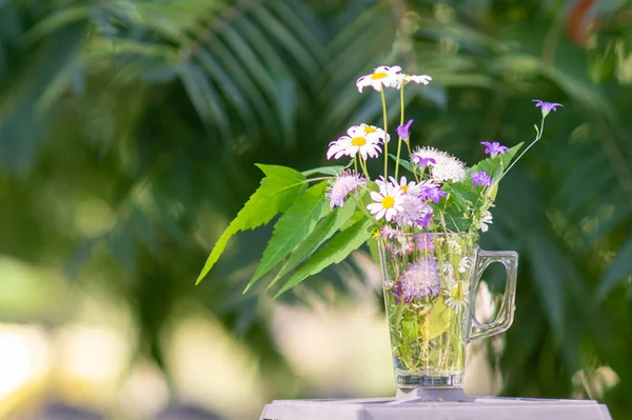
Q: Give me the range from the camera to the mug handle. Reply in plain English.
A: The mug handle sits about 115.6 centimeters away.
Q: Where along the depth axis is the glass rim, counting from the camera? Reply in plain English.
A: It's 109.8 centimeters away.
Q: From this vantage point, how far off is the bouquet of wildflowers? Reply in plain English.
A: It's roughly 114.6 centimeters from the lens.
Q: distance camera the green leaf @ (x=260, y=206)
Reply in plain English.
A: The depth is 112.4 centimeters.
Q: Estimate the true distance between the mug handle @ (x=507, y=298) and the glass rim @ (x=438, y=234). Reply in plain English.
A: It comes to 9.8 centimeters.
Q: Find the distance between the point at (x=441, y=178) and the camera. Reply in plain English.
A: It's roughly 111.4 centimeters from the lens.
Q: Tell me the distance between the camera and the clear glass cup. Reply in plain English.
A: About 110.2 centimeters.
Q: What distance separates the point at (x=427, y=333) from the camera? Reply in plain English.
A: Looks like 110.5 centimeters.
